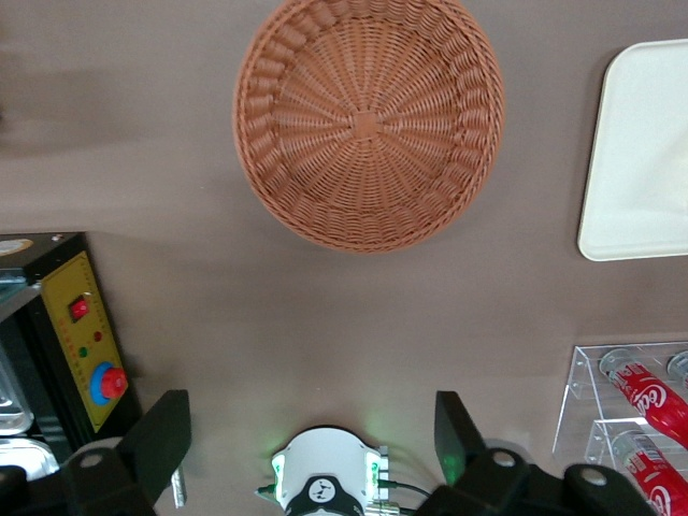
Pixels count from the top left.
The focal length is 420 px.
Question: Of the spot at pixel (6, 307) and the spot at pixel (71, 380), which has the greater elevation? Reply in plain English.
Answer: The one that's higher is the spot at pixel (6, 307).

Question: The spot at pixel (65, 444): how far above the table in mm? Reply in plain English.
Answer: Measured up from the table, the spot at pixel (65, 444) is at 155 millimetres.

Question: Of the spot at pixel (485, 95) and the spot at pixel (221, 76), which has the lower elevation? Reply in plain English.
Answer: Of the spot at pixel (485, 95) and the spot at pixel (221, 76), the spot at pixel (221, 76) is lower.

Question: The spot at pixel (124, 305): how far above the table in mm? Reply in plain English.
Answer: Relative to the table, the height of the spot at pixel (124, 305) is 0 millimetres.

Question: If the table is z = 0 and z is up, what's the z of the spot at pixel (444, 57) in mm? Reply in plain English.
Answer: The spot at pixel (444, 57) is 16 millimetres above the table.

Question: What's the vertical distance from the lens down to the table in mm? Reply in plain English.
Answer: The lens's height over the table is 527 millimetres.

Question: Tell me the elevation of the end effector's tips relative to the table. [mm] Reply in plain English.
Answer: The tool tip's height over the table is 399 millimetres.

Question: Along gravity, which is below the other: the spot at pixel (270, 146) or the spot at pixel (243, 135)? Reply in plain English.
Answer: The one that's lower is the spot at pixel (270, 146).

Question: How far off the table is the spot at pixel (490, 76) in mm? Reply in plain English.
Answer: Measured up from the table, the spot at pixel (490, 76) is at 57 millimetres.

